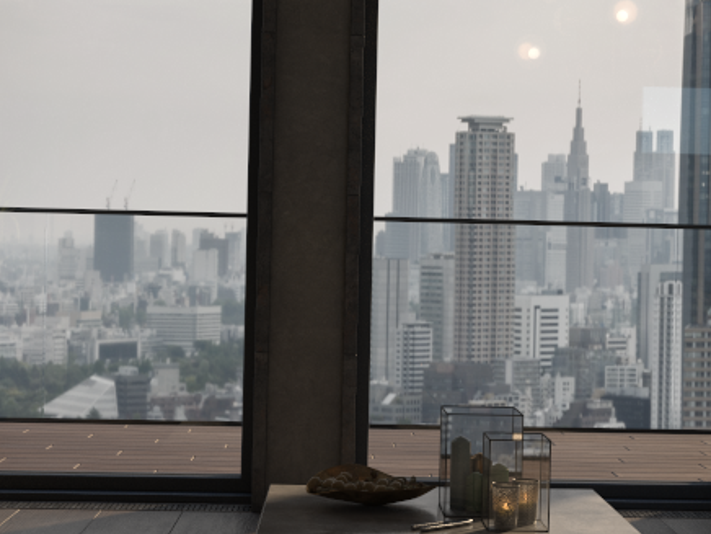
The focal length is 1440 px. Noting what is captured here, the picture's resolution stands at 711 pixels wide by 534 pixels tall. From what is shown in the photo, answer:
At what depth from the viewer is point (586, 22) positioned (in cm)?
574

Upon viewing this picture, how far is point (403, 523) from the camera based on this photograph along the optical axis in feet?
11.6

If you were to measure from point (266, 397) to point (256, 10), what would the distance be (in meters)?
1.52

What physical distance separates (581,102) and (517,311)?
0.88 metres

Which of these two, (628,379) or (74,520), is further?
(628,379)

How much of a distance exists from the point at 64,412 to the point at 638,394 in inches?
90.0

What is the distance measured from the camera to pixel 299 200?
5.47 meters

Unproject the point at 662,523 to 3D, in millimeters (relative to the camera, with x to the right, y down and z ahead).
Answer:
(1152, 959, 5353)

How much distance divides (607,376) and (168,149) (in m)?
1.97

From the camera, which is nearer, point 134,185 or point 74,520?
point 74,520

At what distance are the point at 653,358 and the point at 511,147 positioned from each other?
102cm

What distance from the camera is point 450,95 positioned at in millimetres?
5740

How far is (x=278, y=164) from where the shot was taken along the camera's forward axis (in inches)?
215

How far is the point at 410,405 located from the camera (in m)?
5.75

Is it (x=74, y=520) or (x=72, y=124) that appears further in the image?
(x=72, y=124)

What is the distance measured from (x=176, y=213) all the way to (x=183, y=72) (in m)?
0.56

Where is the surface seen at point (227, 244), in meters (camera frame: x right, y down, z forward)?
(-0.51, -0.09, 5.73)

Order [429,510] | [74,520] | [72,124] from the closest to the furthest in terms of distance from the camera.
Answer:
1. [429,510]
2. [74,520]
3. [72,124]

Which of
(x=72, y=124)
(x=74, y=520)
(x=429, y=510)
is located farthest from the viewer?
(x=72, y=124)

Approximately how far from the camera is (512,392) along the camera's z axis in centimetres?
575

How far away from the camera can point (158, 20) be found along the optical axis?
18.8 ft

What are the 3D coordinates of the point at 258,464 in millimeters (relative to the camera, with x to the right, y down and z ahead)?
(-364, 743, 5441)

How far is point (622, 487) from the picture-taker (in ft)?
18.8
